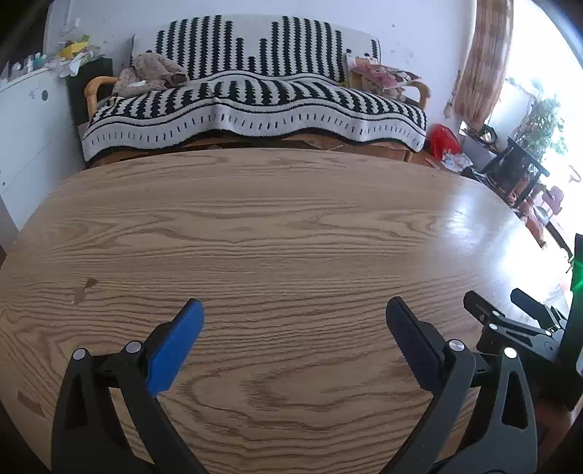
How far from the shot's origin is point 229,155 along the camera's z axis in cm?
35.8

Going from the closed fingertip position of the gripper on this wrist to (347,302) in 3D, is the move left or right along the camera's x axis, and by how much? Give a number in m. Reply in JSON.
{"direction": "right", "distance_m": 0.050}

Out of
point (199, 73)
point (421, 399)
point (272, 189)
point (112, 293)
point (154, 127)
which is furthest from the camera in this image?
point (199, 73)

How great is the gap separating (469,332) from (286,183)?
30.3 centimetres

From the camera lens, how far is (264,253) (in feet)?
0.721

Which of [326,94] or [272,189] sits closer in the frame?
[272,189]

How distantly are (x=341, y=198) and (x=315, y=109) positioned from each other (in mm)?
666

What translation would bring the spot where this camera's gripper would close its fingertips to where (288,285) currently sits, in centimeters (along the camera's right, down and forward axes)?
(-0.3, 0.9, 6.7)

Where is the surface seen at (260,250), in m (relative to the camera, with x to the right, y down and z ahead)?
(-0.032, 0.014, 0.222)

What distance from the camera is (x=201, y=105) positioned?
66.9cm

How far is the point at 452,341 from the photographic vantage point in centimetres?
6.3

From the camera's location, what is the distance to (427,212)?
308 millimetres

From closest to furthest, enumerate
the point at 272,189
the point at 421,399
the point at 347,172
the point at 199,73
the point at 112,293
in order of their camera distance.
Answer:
the point at 421,399, the point at 112,293, the point at 272,189, the point at 347,172, the point at 199,73

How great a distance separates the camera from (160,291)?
0.573 feet

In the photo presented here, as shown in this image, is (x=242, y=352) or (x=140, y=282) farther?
(x=140, y=282)

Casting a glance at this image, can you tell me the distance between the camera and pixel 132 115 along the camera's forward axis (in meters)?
0.598

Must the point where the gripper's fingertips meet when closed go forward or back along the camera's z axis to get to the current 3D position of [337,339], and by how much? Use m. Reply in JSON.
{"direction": "forward", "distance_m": 0.035}

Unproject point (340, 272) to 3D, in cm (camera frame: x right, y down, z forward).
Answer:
(4.7, 3.5, 21.3)

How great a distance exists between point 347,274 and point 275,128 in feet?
2.478

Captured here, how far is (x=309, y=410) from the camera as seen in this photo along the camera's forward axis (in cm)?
12.4

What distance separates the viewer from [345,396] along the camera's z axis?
0.433 ft

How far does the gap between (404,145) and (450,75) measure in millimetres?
1552

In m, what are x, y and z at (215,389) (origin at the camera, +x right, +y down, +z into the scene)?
(-0.055, 0.109, 0.127)

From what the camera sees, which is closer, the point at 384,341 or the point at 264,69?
the point at 384,341

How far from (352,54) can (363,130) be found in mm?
738

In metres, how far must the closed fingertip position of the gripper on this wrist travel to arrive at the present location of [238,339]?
0.067

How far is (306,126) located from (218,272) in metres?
0.798
